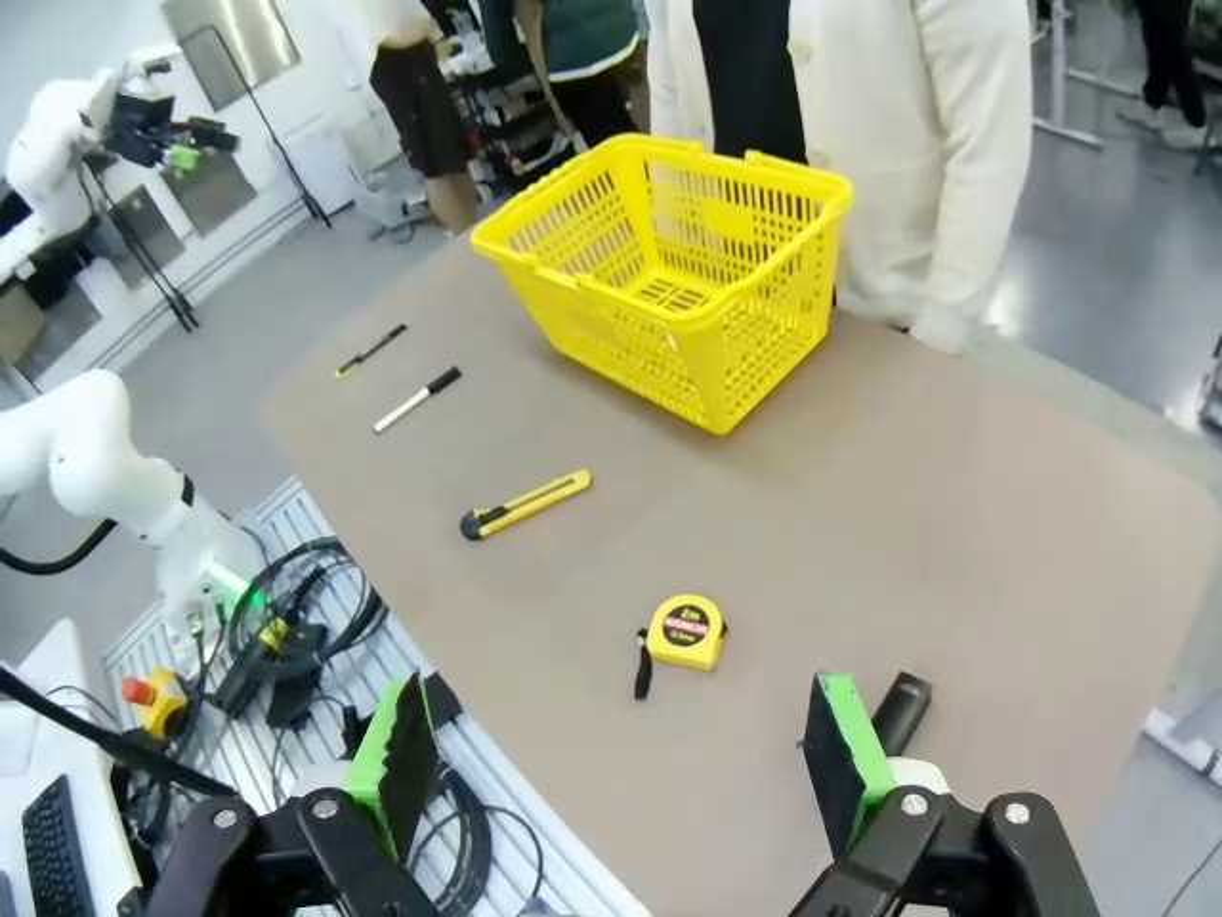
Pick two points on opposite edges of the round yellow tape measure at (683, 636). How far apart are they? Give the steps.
Actual size ~ 7.5 cm
Edge pixels: (640, 655), (722, 619)
Size in the image = sqrt((722 - 640)**2 + (655 - 619)**2) = 90 px
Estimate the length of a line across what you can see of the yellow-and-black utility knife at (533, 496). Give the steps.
Actual size ~ 14.3 cm
Edge pixels: (462, 532), (587, 471)
Size in the image = sqrt((587 - 462)**2 + (532 - 471)**2) = 139 px
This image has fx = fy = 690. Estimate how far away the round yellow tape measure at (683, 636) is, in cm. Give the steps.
Distance = focal length * actual size / size in the image = 690 * 7.5 / 90 = 57.5 cm
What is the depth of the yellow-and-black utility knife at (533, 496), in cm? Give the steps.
Distance = focal length * actual size / size in the image = 690 * 14.3 / 139 = 71.0 cm
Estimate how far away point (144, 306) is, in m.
3.705
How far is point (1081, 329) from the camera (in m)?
1.811
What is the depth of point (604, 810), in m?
0.492
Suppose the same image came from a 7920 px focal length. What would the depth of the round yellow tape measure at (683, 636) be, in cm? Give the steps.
Distance = focal length * actual size / size in the image = 7920 * 7.5 / 90 = 660.0 cm
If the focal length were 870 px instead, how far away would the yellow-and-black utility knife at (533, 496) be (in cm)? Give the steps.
Distance = focal length * actual size / size in the image = 870 * 14.3 / 139 = 89.5 cm
